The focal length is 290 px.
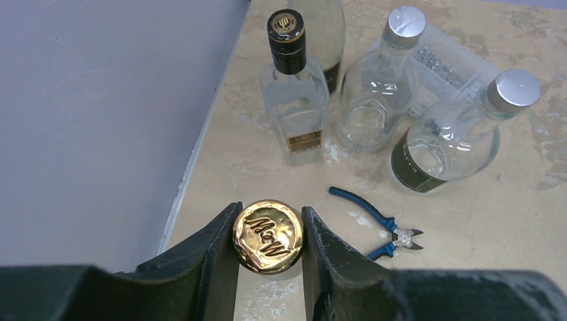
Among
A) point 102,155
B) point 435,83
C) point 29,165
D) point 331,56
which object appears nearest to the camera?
point 29,165

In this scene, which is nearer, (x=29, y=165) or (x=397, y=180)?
(x=29, y=165)

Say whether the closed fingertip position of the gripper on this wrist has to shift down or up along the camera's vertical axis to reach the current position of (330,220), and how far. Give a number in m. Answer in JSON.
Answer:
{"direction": "down", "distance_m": 0.066}

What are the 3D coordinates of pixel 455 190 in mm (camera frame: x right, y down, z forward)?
(257, 45, 439)

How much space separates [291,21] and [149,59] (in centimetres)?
24.8

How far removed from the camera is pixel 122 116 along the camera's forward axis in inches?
13.84

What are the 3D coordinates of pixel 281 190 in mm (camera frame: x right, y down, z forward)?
(-10, 46, 465)

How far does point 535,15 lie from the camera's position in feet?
1.67

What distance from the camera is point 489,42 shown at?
19.76 inches

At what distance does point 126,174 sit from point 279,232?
1.138ft

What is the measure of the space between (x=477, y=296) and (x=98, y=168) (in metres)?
0.39

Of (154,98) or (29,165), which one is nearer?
(29,165)

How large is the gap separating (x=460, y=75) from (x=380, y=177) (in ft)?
0.66

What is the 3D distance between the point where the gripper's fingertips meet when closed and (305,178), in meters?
0.32

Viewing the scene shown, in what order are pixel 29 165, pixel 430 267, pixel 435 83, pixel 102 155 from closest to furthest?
1. pixel 29 165
2. pixel 102 155
3. pixel 430 267
4. pixel 435 83

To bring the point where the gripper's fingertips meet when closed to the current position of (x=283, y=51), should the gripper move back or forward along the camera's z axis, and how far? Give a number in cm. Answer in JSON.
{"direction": "forward", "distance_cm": 7.3}

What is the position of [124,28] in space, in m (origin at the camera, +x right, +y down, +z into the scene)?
(-0.186, -0.153, 0.328)

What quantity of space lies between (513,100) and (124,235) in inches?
18.17

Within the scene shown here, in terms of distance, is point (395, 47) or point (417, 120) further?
point (417, 120)

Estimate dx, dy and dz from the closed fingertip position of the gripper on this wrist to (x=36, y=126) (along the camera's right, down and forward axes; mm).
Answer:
(-218, -56, 108)

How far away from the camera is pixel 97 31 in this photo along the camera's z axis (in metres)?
0.29

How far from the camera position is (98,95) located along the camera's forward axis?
31.3cm

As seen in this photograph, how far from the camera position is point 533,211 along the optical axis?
0.42 m

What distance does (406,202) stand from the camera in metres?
0.44

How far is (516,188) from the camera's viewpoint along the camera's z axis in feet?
1.41

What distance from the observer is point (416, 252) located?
16.56 inches

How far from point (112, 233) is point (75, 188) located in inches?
3.62
